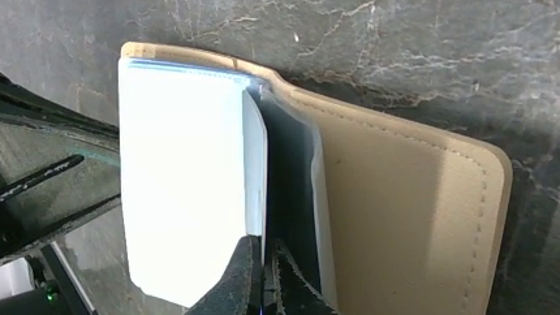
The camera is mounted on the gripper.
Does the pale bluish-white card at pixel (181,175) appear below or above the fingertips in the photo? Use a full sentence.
The pale bluish-white card at pixel (181,175) appears above the fingertips in the photo.
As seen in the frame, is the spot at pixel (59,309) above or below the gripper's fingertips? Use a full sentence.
The spot at pixel (59,309) appears below the gripper's fingertips in the frame.
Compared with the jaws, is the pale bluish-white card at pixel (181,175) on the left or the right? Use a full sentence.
Relative to the gripper, the pale bluish-white card at pixel (181,175) is on the left.
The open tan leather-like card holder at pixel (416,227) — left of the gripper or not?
nope
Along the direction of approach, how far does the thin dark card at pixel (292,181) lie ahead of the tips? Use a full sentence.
The approach-axis offset between the TCP and the thin dark card at pixel (292,181) is 14 mm.
